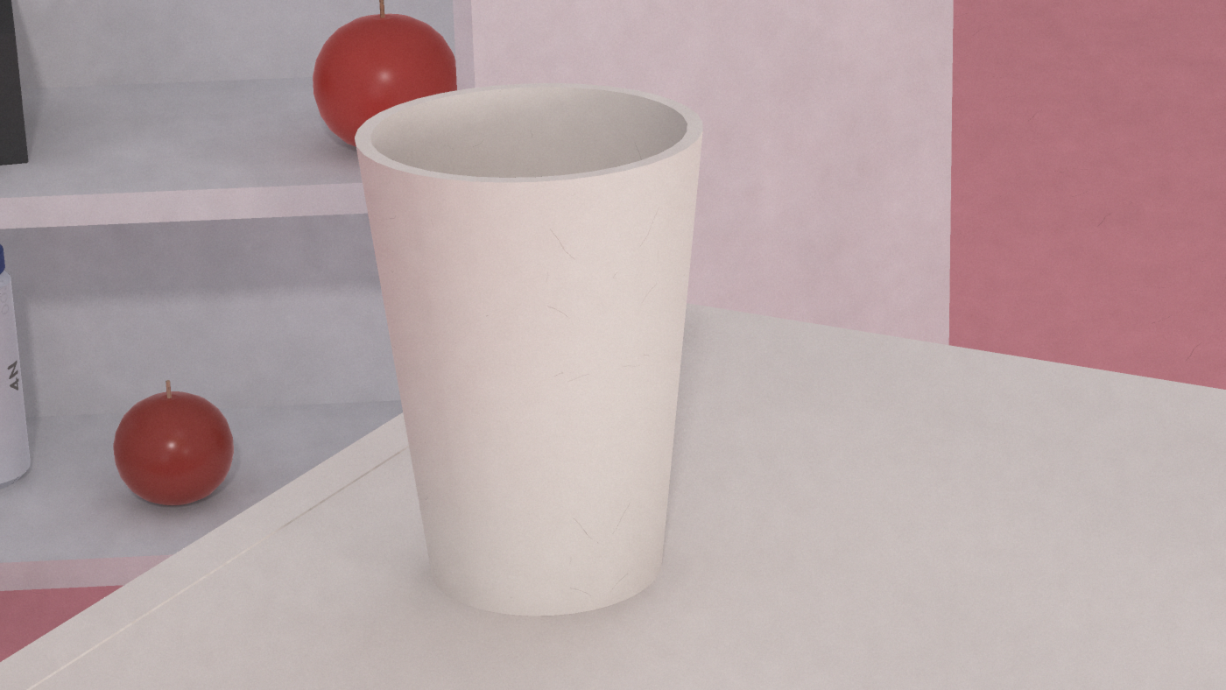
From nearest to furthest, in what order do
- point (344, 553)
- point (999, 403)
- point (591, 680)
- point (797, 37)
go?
point (591, 680)
point (344, 553)
point (999, 403)
point (797, 37)

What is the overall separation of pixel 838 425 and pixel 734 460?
3.0 centimetres

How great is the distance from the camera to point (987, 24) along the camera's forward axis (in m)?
2.73

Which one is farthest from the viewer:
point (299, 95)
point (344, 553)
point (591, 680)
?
point (299, 95)

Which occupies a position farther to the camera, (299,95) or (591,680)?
(299,95)

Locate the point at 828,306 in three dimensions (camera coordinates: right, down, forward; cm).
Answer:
(11.2, -2.0, 152.4)

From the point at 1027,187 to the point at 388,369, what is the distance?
64.6 cm

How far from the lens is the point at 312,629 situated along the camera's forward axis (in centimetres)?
57.0

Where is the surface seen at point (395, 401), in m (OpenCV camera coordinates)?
(-0.136, 0.035, 1.834)

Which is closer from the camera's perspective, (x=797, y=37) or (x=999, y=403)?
(x=999, y=403)

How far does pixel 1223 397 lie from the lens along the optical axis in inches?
26.33

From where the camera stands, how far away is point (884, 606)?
0.57 m

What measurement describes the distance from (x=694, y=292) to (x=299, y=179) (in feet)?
0.79

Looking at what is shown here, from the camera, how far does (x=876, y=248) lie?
1536 millimetres

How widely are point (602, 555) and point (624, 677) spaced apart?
0.03 metres

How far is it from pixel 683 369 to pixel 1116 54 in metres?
1.99

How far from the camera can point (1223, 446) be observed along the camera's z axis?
64.2 centimetres

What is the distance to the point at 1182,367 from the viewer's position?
1.90 m

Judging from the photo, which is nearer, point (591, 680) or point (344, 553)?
point (591, 680)

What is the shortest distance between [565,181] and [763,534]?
10.8 cm

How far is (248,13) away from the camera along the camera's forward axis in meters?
1.74

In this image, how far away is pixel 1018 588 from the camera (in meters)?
0.58

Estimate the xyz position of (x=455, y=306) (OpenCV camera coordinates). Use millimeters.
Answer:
(-29, -7, 546)
